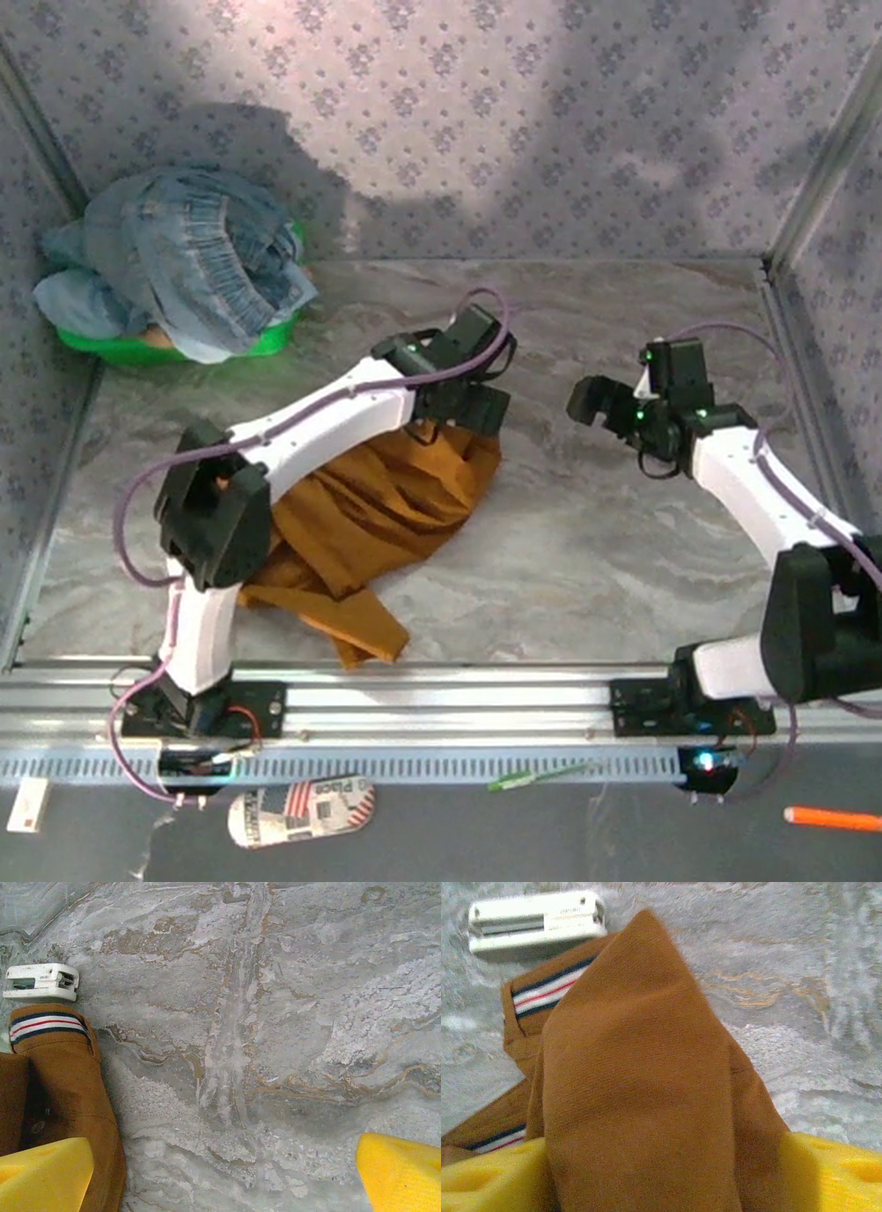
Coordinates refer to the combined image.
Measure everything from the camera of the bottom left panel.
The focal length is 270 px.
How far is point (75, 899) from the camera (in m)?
0.318
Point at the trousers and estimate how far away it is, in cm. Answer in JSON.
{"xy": [69, 1089], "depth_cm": 22.1}
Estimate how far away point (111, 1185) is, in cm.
23.3
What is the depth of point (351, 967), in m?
0.183
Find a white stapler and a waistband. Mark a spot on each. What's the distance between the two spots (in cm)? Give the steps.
White stapler: pixel (40, 982), depth ≈ 28.9 cm
Waistband: pixel (44, 1026), depth ≈ 23.5 cm
Difference across the image ≈ 6.6 cm
Depth difference = 28.9 − 23.5 = 5.4 cm
Total distance = √(difference across the image² + depth difference²) = √(6.6² + 5.4²) = 8.5 cm
